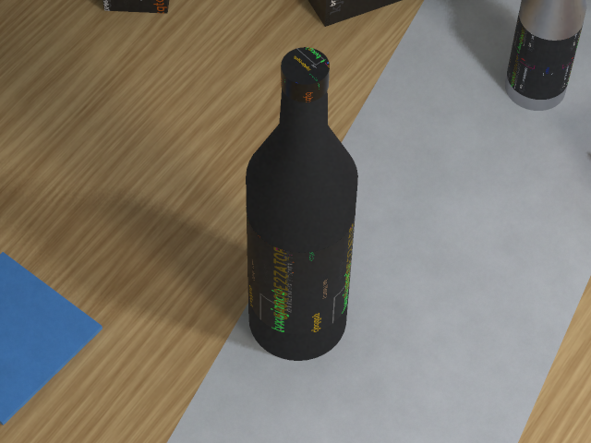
### Give me the range from the camera to the tile at 34,335. Round it. Tell me briefly.
The tile at 34,335 sits 46 inches from the camera.

### Guess how far the bottle at 300,220 is from the lens. Round it. Answer in a sentence.
The photo places the bottle at 300,220 at a depth of 40 inches.

### Give me the range from the camera to the surface at 365,318. Round it. Answer in a sentence.
The z-distance from the camera to the surface at 365,318 is 47 inches.

### How far is the bottle at 300,220 located from the tile at 34,335? Round it. Answer in a sentence.
distance from the bottle at 300,220 to the tile at 34,335 is roughly 11 inches

### How far away does the surface at 307,415 sit from the point where this was shot? Round it. Answer in a sentence.
Measured from the camera, the surface at 307,415 is 45 inches away.

### The surface at 199,51 is less than 39 inches from camera, true? Write 1 for yes and 0 for no.
0

### Give the 3D distance separating the surface at 365,318 and the surface at 6,369. Round it. Answer in a sentence.
The 3D distance between the surface at 365,318 and the surface at 6,369 comes to 11 inches.

### What distance separates the surface at 532,61 from the camera? Round it. Answer in a sentence.
In this image, the depth of the surface at 532,61 is roughly 49 inches.

